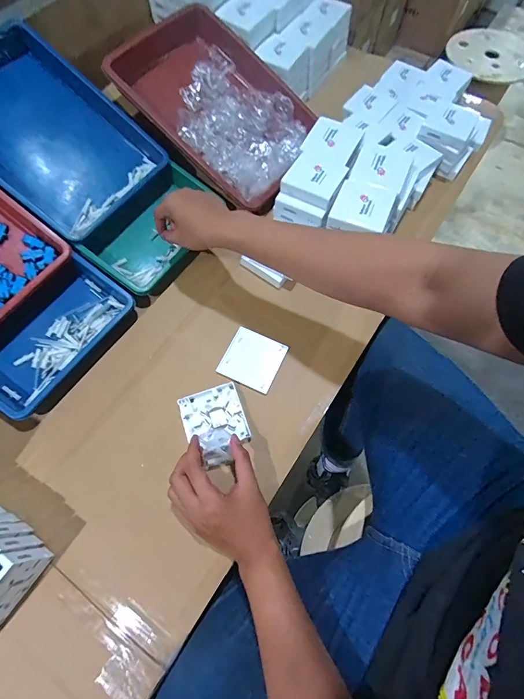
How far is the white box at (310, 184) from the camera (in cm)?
58.0
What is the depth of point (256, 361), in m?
0.555
